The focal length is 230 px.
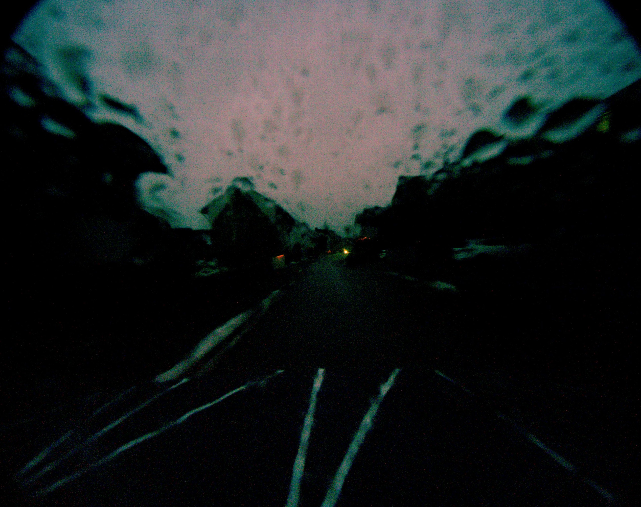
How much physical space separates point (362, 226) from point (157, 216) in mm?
55455

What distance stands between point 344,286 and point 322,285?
4.06 ft

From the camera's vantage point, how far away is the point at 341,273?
17.5 metres

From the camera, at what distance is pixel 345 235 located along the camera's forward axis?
45.8 metres

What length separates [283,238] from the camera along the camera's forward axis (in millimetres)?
33281

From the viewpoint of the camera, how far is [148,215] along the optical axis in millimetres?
9088

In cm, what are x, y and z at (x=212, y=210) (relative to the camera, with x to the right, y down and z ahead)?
(-1375, -570, 2842)

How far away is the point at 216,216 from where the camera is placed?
28500 mm

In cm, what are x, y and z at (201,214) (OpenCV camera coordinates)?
(-1522, -533, 2861)

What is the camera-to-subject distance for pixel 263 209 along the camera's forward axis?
28.5 m

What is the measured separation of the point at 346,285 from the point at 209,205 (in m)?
24.1

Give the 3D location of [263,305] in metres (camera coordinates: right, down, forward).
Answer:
(-1.83, 1.53, 7.06)

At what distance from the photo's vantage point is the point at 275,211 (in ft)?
93.8

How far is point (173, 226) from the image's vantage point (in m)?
10.1

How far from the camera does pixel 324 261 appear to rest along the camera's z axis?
3796 centimetres
